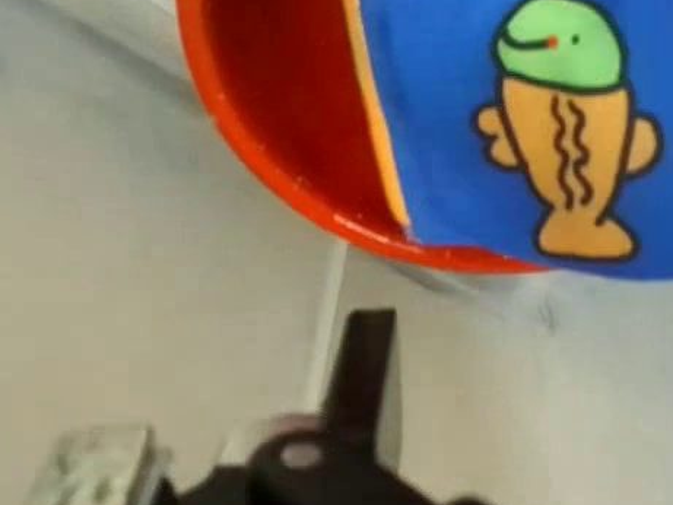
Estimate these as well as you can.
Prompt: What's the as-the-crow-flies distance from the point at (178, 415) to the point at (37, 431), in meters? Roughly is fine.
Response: 0.04 m

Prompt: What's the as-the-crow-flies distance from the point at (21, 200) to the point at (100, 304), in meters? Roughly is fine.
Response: 0.03 m

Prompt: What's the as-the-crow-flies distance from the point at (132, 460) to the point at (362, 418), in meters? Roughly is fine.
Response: 0.03 m

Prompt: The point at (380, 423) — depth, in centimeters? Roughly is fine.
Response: 13 cm

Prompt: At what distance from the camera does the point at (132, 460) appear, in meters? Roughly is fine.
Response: 0.12 m

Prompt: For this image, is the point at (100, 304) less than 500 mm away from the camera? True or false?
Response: true

